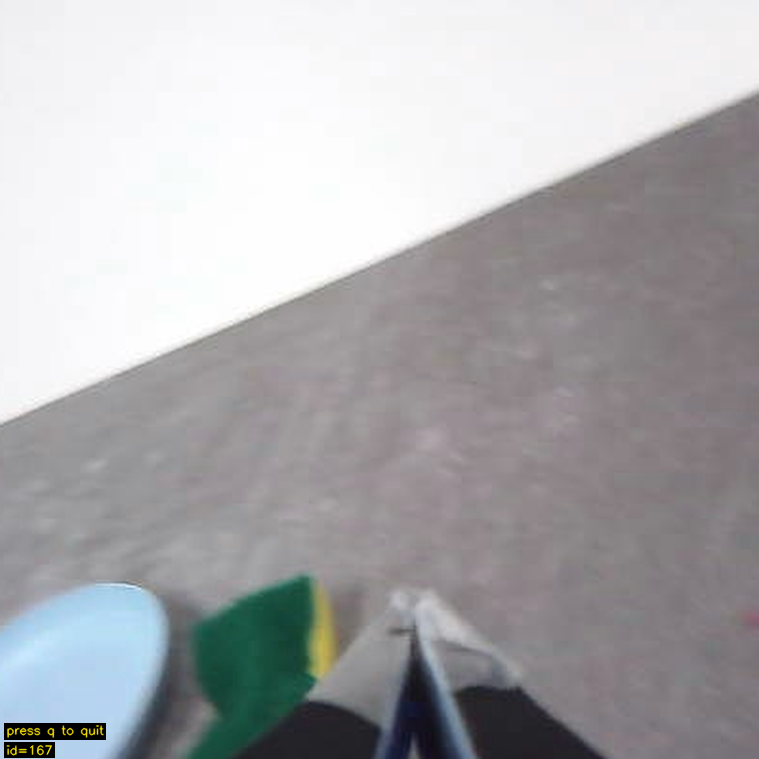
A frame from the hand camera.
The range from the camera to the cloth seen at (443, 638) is eleven centimetres.
